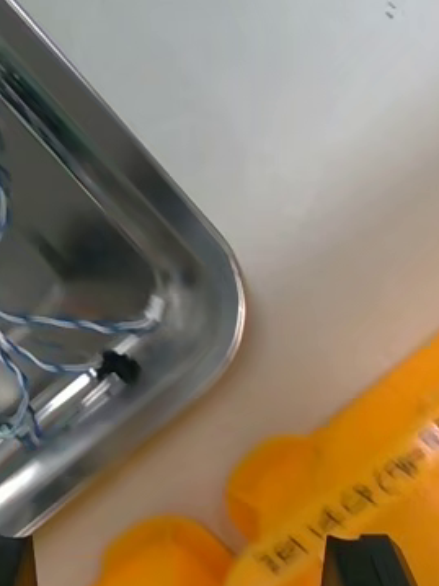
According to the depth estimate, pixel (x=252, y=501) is 255 millimeters from the camera.
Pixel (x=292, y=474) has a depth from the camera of 247 millimeters.
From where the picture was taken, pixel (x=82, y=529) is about 271 millimeters away.
